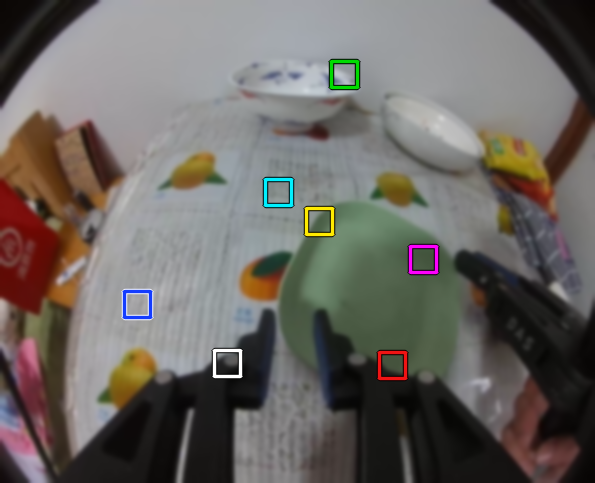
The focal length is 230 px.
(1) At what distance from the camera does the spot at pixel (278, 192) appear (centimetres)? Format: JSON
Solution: {"estimate_cm": 23.4}
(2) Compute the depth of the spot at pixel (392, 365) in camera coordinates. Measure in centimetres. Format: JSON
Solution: {"estimate_cm": 14.4}
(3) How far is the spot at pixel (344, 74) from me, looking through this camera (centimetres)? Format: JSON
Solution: {"estimate_cm": 26.5}
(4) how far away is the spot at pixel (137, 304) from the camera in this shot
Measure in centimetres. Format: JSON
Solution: {"estimate_cm": 16.8}
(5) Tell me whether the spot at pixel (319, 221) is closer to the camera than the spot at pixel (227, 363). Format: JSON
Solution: {"estimate": false}
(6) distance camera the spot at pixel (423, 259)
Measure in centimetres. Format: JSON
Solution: {"estimate_cm": 17.4}
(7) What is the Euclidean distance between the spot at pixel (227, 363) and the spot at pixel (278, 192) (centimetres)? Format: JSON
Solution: {"estimate_cm": 19.3}
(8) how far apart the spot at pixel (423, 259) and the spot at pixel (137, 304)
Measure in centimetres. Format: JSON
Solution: {"estimate_cm": 25.5}
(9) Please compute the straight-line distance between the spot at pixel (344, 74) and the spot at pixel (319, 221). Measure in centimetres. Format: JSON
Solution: {"estimate_cm": 27.7}
